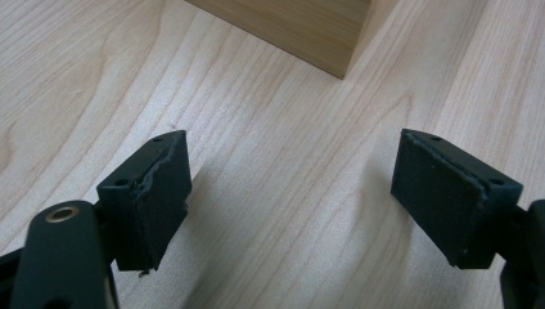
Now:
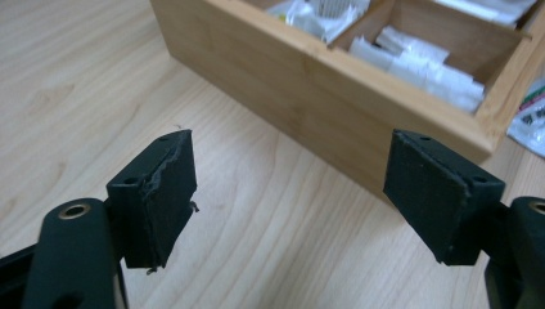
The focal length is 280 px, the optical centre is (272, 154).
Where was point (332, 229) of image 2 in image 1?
[234, 102]
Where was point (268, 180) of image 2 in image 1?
[148, 53]
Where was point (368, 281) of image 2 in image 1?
[281, 159]
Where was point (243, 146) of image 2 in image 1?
[116, 15]
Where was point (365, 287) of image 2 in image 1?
[277, 168]
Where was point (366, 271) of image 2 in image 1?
[280, 147]
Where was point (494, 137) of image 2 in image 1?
out of view
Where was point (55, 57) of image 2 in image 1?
out of view
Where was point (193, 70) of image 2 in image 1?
out of view
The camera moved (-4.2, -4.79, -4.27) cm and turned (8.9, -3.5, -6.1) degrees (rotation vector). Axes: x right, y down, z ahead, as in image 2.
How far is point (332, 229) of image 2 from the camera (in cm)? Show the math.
Same point in image 1: (234, 102)
Lens distortion: small
Corrected for the turn = (234, 102) rotated by (-8.9, 3.5, 6.1) degrees = (255, 143)
Parallax in y = 143 - 229 = -86 px
Pixels from centre = 143 - 154 = -11 px
Depth = (focal length * move down - pixels from centre * move ahead) / parallax = (280 * (-4.79) - (-11) * (-4.27)) / (-86) = (-1341.2 - 46.97) / (-86) = -1388.17 / (-86) = 16.1 cm
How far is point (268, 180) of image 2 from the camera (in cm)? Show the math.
Same point in image 1: (148, 53)
Lens distortion: small
Corrected for the turn = (148, 53) rotated by (-8.9, 3.5, 6.1) degrees = (181, 91)
Parallax in y = 91 - 180 = -89 px
Pixels from centre = 91 - 154 = -63 px
Depth = (focal length * move down - pixels from centre * move ahead) / parallax = (280 * (-4.79) - (-63) * (-4.27)) / (-89) = (-1341.2 - 269.01) / (-89) = -1610.21 / (-89) = 18.1 cm
